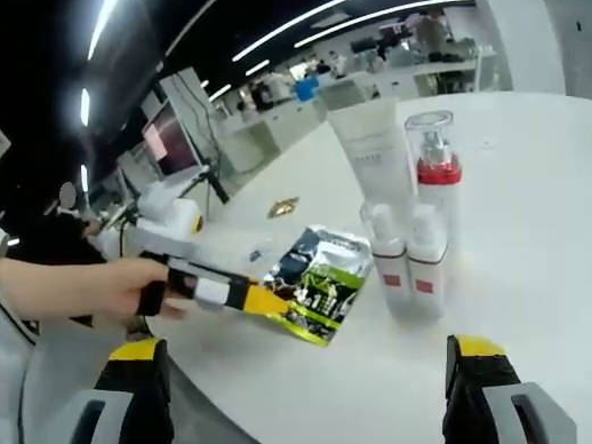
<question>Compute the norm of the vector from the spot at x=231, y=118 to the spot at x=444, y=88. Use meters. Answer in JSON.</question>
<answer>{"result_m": 3.03}</answer>
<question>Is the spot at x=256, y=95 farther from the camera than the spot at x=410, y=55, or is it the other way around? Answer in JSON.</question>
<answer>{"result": "spot at x=256, y=95"}</answer>
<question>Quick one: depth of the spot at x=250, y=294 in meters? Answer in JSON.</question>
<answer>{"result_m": 0.25}</answer>
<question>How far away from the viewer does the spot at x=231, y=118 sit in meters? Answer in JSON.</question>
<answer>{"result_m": 3.46}</answer>
